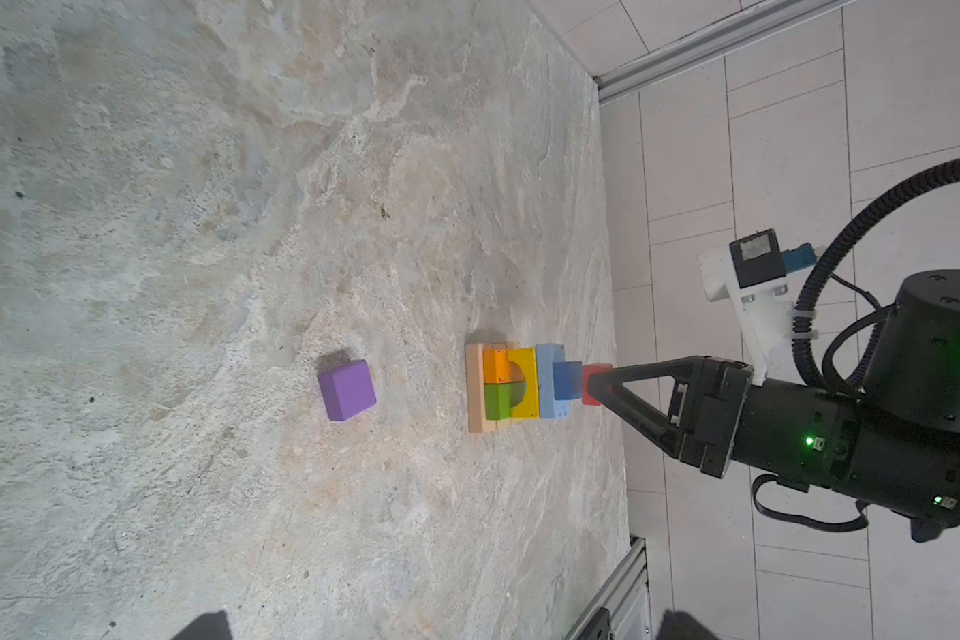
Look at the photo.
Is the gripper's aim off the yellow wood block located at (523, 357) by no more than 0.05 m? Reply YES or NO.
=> NO
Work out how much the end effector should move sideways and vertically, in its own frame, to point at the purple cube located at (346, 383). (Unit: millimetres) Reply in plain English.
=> In the tool frame, pointing the fingers straight at the purple cube located at (346, 383) calls for a shift of 58 mm to the left and 46 mm down.
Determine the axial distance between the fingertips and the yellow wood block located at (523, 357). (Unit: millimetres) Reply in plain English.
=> Depth-wise, along the approach, the yellow wood block located at (523, 357) lies in front of the fingers by 306 mm.
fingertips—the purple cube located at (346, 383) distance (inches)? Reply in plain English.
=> The Euclidean distance from the gripper fingertips to the purple cube located at (346, 383) is 8 in.
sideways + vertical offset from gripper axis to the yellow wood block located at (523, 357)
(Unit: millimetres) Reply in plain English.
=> To center the yellow wood block located at (523, 357) on the tool axis, the gripper moves 75 mm to the right and 82 mm down.
